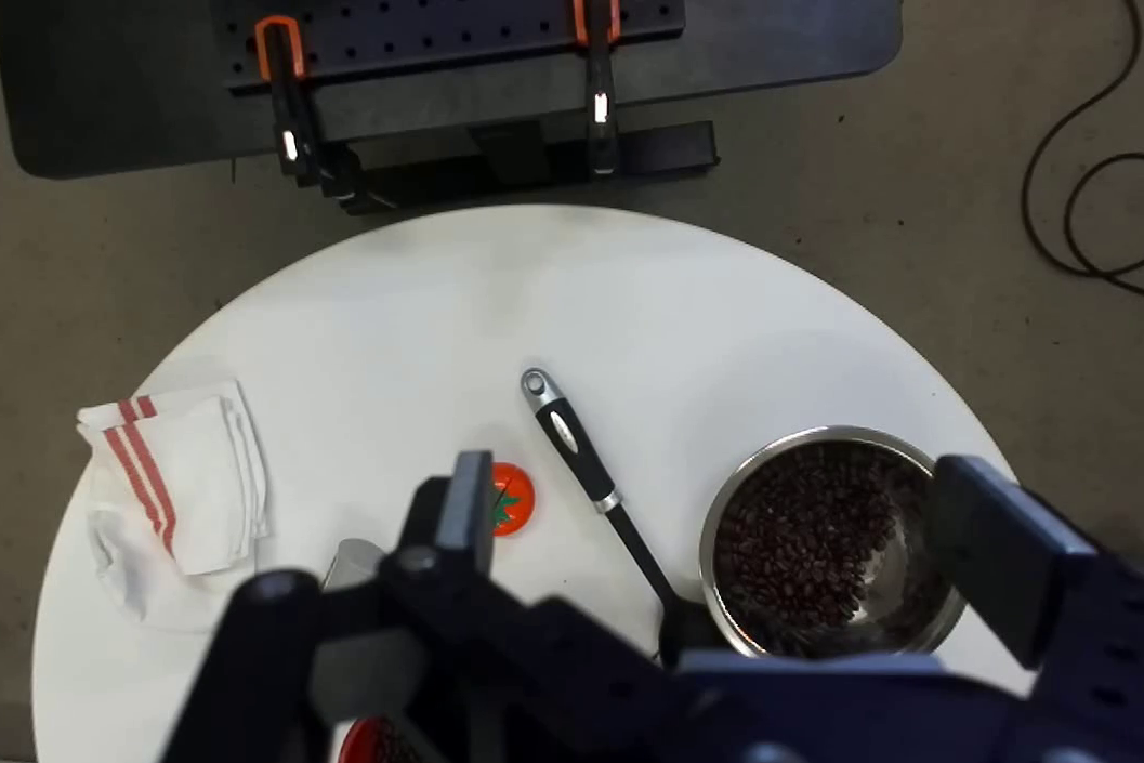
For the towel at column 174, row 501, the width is 6.2 in.
